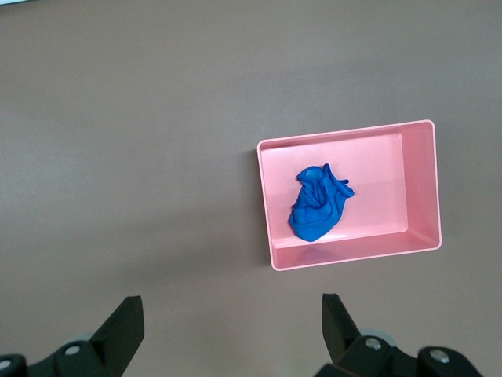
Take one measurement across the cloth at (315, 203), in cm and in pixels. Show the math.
Physical span ≈ 14.7 cm
Opposite edges: (297, 235), (332, 174)
Span in pixels = √((332 - 297)² + (235 - 174)²) = 70 px
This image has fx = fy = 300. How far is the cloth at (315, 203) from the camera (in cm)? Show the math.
Depth = focal length · physical span / span in pixels = 300 · 14.7 / 70 = 63.0 cm
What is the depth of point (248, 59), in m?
0.61
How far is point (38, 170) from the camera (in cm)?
62.9
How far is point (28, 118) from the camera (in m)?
0.62
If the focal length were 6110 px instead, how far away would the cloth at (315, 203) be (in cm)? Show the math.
Depth = focal length · physical span / span in pixels = 6110 · 14.7 / 70 = 1283.1 cm
